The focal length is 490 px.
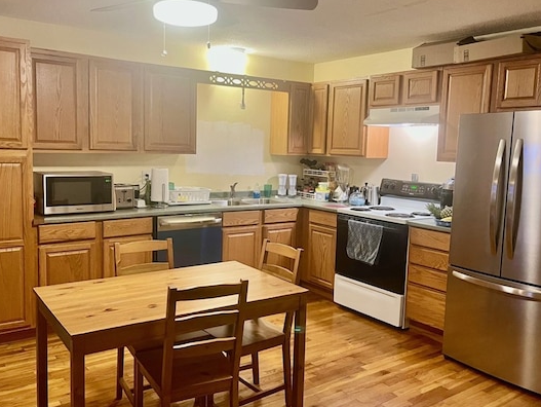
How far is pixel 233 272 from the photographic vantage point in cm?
280

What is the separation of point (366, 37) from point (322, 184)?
1685 millimetres

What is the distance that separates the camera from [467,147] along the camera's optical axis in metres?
3.30

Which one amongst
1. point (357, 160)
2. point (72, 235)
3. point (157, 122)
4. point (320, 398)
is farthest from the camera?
point (357, 160)

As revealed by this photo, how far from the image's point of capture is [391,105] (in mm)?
4431

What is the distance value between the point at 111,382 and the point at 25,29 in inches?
109

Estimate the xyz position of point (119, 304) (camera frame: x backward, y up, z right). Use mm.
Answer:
(-2204, -456, -681)

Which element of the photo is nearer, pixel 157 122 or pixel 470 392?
pixel 470 392

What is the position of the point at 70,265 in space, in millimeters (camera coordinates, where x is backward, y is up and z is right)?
(-3649, -464, -1497)

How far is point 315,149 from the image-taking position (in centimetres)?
528

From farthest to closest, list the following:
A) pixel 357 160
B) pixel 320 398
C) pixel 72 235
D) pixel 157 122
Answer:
1. pixel 357 160
2. pixel 157 122
3. pixel 72 235
4. pixel 320 398

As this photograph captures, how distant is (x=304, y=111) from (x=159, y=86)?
167cm

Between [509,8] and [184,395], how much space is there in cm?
300

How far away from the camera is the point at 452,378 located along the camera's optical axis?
3223 mm

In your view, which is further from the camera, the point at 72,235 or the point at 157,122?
the point at 157,122

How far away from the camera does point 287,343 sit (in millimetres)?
2684

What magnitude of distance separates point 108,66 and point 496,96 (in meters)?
3.02

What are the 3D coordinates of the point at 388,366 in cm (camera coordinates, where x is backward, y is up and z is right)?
(-337, -112, 81)

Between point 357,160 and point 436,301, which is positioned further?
point 357,160

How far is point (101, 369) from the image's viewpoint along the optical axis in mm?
3176

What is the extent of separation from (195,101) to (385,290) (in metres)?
2.37

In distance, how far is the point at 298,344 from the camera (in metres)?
2.55

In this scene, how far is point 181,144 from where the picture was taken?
444cm
